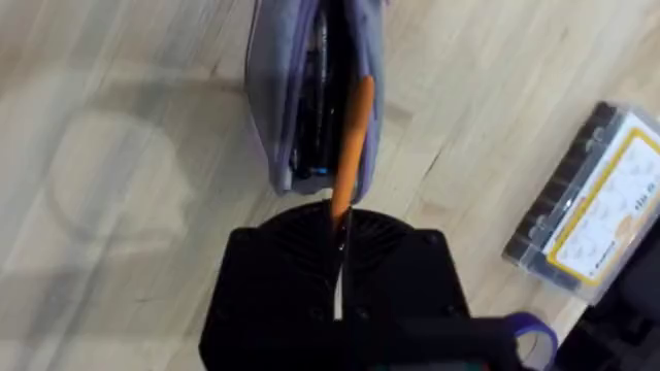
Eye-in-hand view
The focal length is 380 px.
* **depth reading for the surface at (539,81):** 37.0 centimeters
* **sensor-to-surface at (243,152) distance:** 31.2 centimeters
* **the surface at (47,106) depth value:** 26.6 centimeters
* **the surface at (481,308) depth from viewpoint:** 43.9 centimeters
* **range to the surface at (573,128):** 39.9 centimeters
